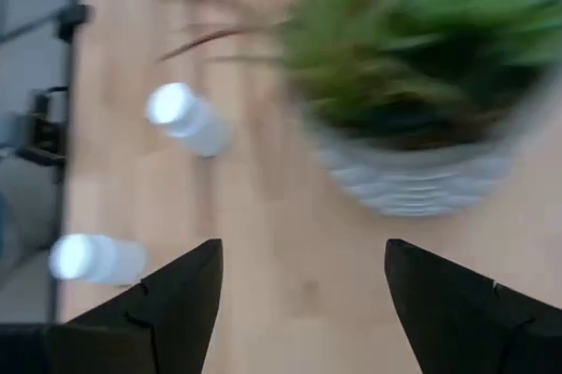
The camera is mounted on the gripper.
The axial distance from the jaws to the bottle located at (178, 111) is 183 mm.
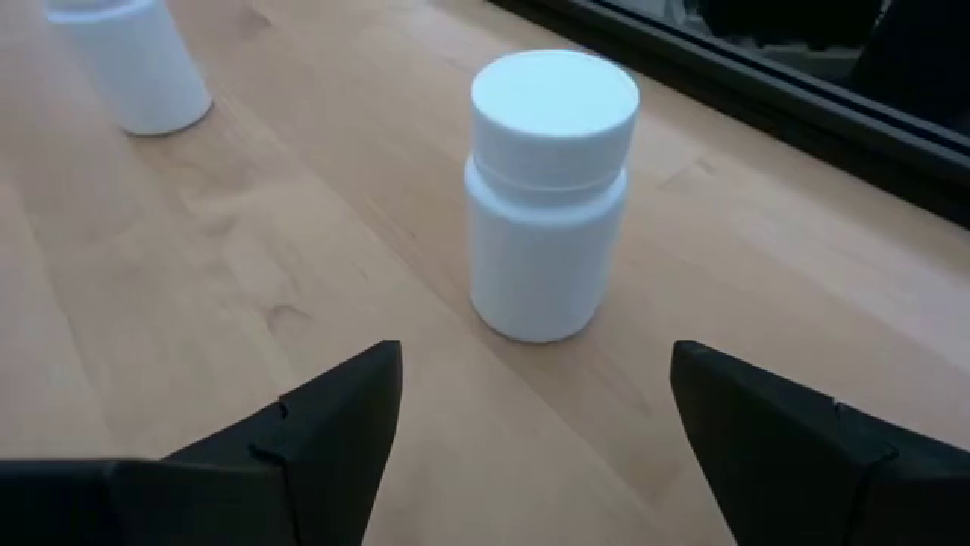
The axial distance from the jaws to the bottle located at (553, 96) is 14 mm.
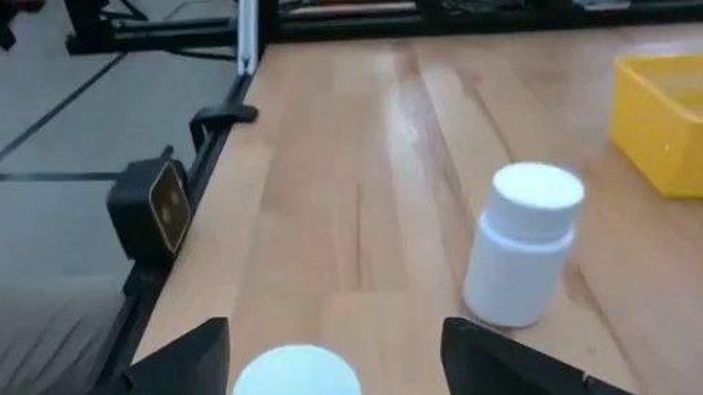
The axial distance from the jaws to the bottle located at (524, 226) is 88 mm.
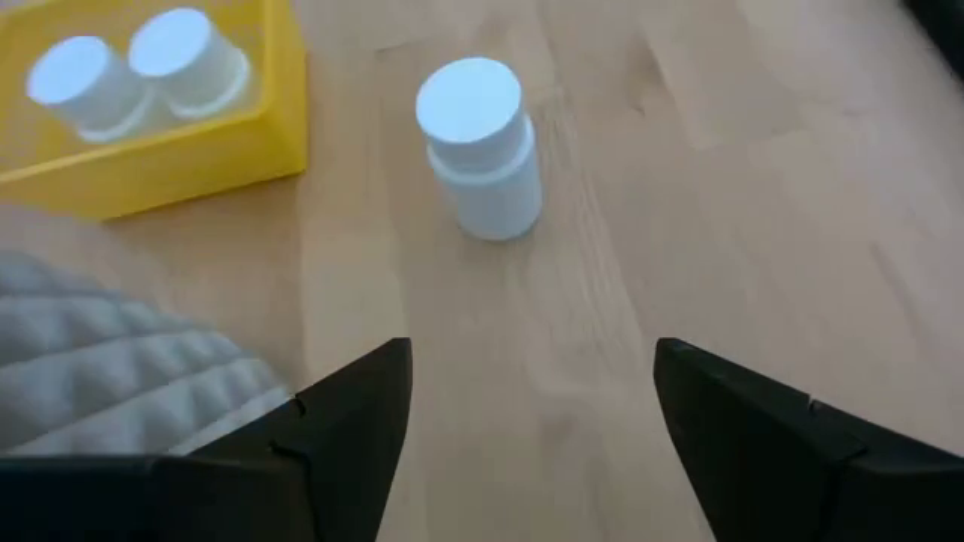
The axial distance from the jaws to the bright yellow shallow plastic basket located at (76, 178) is 120 mm.
